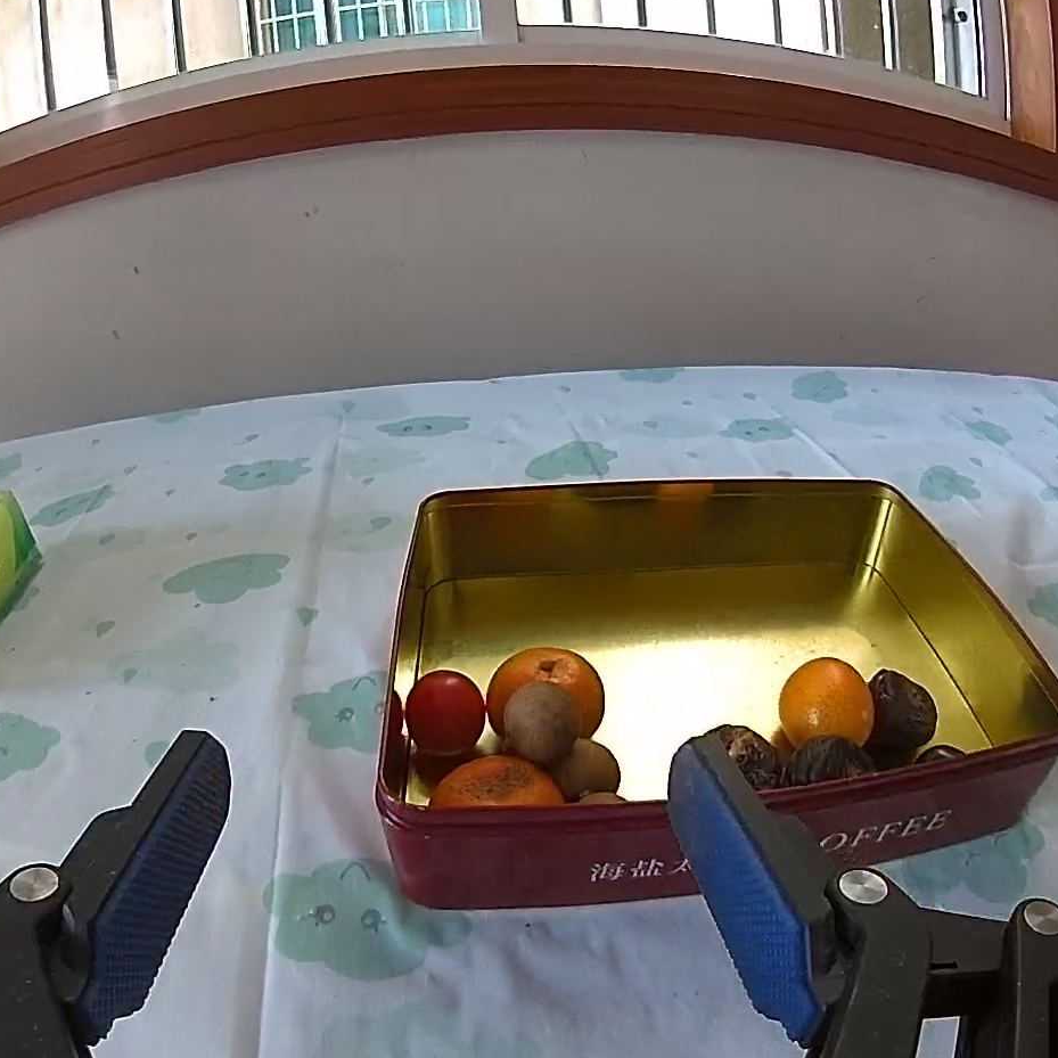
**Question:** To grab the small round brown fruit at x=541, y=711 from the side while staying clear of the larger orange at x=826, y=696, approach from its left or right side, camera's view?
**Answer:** left

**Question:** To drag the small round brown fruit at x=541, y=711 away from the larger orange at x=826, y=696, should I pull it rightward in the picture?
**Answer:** no

